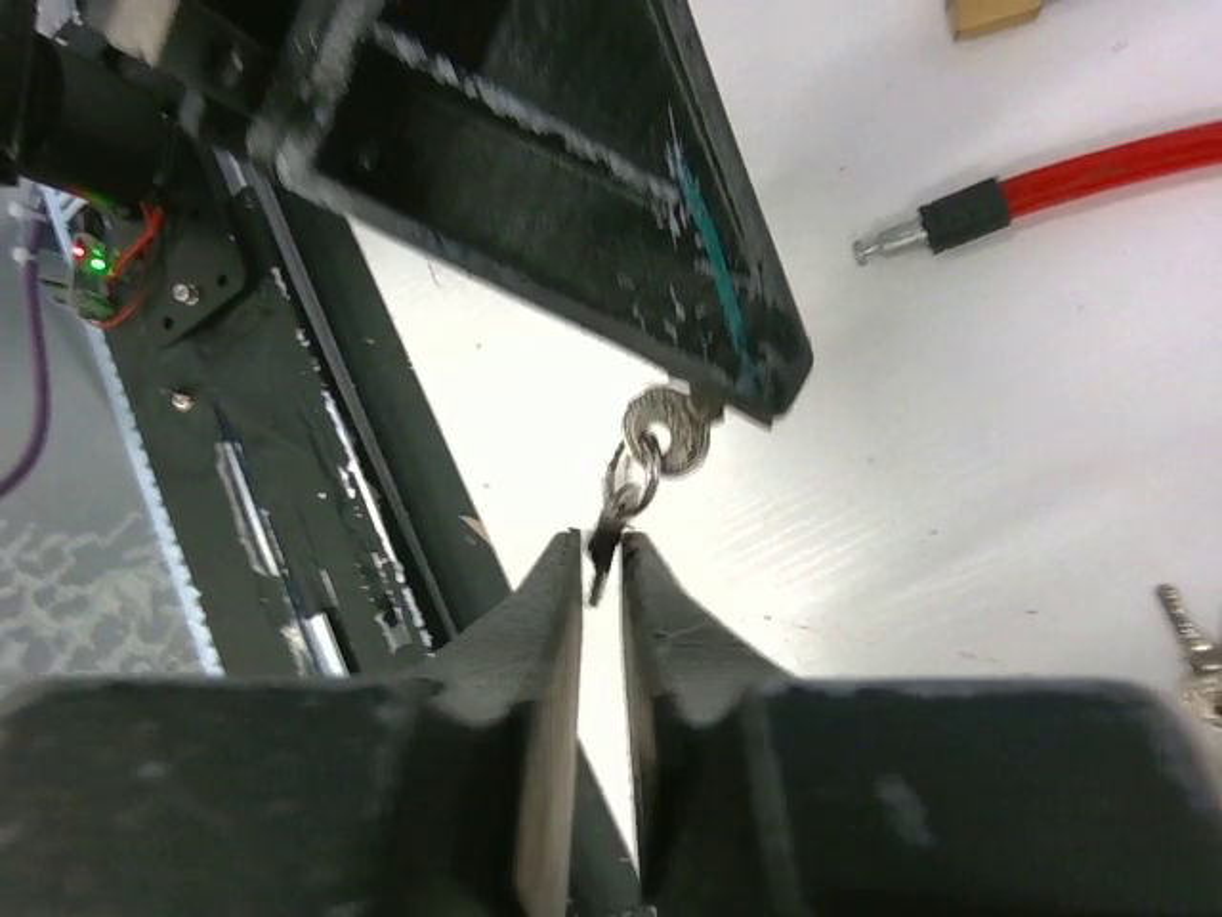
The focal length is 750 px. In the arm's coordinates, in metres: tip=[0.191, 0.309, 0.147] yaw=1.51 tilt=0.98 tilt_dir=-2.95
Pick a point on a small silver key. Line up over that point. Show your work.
Small silver key: pixel (1203, 654)
Going straight down, the gripper lands at: (732, 522)
Offset right in the image: about 0.146 m
Offset up in the image: about -0.039 m
Image right, in the arm's axes = (cos(yaw), sin(yaw)) = (cos(1.51), sin(1.51)) = (0.061, 0.998)
Image up, in the arm's axes = (-sin(yaw), cos(yaw)) = (-0.998, 0.061)
Move = offset right * image right + offset up * image up = 0.146 * (0.061, 0.998) + (-0.039) * (-0.998, 0.061) = (0.048, 0.143) m
Target = tip + move = (0.191, 0.309) + (0.048, 0.143) = (0.239, 0.452) m
Distance to move = sqrt(0.048^2 + 0.143^2) = 0.151 m
Lined up to begin with (within 0.02 m)? 0.151 >= 0.02, so no
